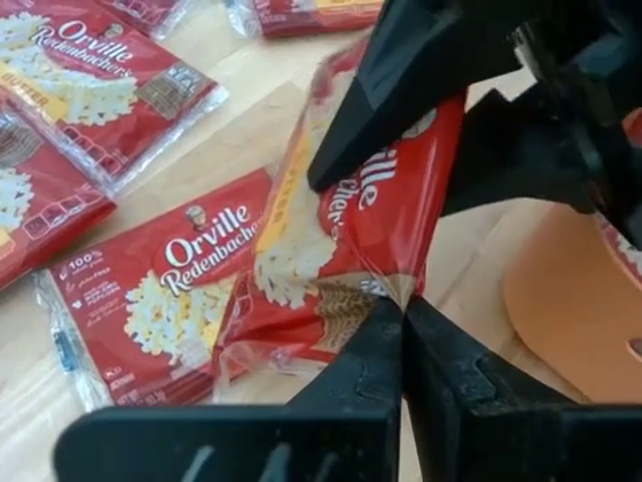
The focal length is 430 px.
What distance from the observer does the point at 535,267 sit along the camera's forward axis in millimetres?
209

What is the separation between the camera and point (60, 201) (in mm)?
251

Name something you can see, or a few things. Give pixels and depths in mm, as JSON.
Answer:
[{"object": "red popcorn bag", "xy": [347, 229], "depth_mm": 115}]

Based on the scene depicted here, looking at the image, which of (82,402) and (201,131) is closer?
(82,402)

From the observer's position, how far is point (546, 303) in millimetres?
210

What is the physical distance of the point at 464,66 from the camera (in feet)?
0.352

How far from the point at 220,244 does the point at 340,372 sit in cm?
19.9

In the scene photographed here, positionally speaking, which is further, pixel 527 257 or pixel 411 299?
pixel 527 257

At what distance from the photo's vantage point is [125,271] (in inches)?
9.59

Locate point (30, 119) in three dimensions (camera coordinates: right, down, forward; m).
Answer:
(-0.174, -0.073, 0.276)

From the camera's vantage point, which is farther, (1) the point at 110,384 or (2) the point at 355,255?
(1) the point at 110,384

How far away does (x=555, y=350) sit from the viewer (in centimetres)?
22.4

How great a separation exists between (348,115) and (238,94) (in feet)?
0.718

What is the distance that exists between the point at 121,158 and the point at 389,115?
0.703ft

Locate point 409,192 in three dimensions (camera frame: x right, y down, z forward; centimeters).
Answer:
(2.3, -1.2, 10.9)

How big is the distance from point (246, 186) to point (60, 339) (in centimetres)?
12.8

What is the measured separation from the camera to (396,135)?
120mm

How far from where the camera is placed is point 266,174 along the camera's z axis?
279mm
